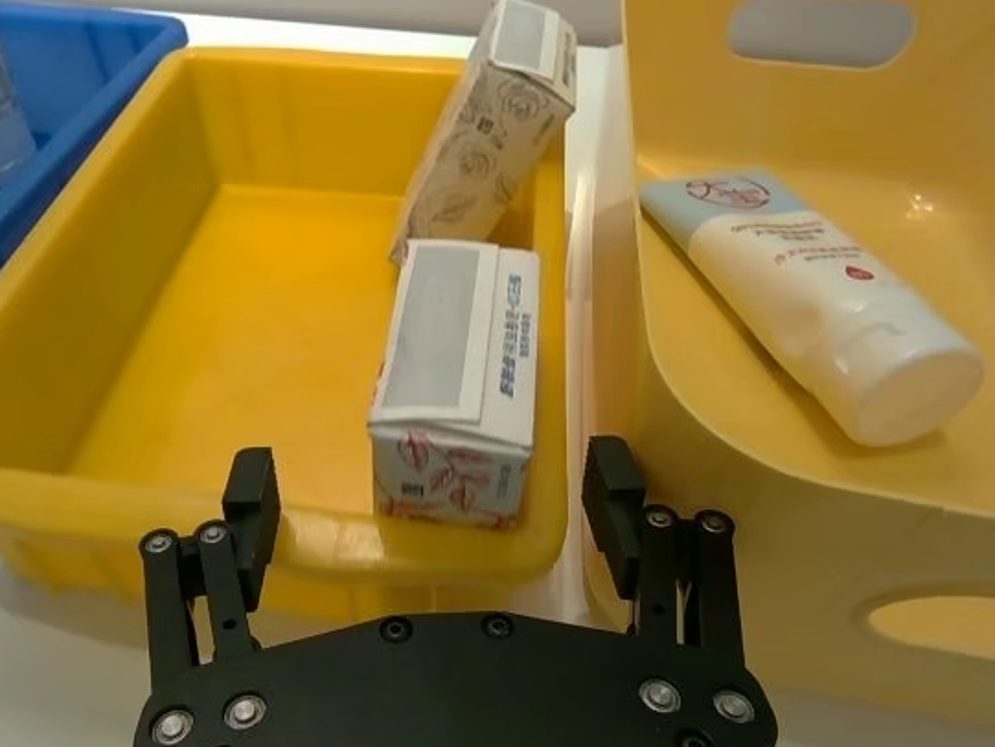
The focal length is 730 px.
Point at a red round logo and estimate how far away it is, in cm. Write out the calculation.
Location: (731, 192)
Opposite edges: (688, 193), (769, 193)
Span in pixels = 769 - 688 = 81 px
True span ≈ 3.6 cm
Depth = focal length * true span / span in pixels = 730 * 3.6 / 81 = 32.4 cm
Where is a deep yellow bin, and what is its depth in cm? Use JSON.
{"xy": [192, 311], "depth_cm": 30.3}
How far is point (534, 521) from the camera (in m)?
0.17
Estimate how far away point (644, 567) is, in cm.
14.4
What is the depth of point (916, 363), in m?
0.23
